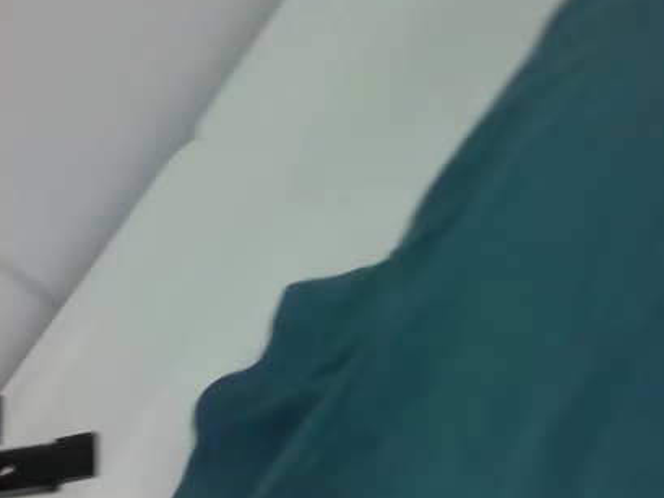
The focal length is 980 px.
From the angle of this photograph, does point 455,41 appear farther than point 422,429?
Yes

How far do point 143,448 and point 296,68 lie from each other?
1.113 feet

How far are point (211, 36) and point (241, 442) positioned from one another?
1.604ft

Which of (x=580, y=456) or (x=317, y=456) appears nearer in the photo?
(x=580, y=456)

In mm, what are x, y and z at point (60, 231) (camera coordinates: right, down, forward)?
(-223, -15, 811)

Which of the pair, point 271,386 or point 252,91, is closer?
point 271,386

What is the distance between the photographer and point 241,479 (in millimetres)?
489

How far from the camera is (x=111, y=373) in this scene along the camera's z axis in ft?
2.179

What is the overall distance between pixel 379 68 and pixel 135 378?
0.266 m

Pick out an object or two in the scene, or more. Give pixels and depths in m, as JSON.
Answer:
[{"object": "pale wall", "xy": [2, 60], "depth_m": 0.765}]

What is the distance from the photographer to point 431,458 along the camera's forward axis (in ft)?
1.338

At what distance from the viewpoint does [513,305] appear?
0.432 metres

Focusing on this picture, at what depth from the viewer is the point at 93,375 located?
0.682 meters

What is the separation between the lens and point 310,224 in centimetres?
60.8

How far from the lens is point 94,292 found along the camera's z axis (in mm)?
771

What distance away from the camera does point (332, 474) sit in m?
0.441

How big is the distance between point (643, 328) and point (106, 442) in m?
0.359

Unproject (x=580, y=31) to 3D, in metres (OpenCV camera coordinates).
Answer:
(0.135, -0.118, 0.539)
